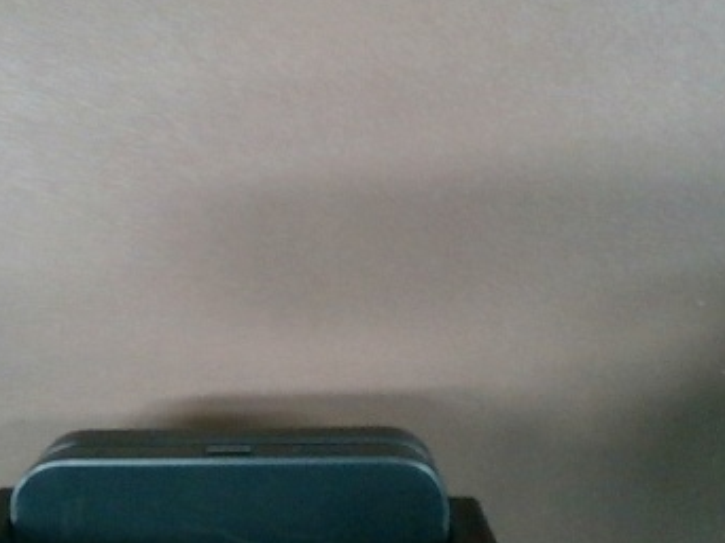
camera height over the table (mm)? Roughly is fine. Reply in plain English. The camera is at 180 millimetres.
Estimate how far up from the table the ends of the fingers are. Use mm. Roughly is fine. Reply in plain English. The tips are 21 millimetres up.
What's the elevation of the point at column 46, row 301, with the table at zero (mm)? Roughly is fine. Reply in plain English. It's 0 millimetres up.
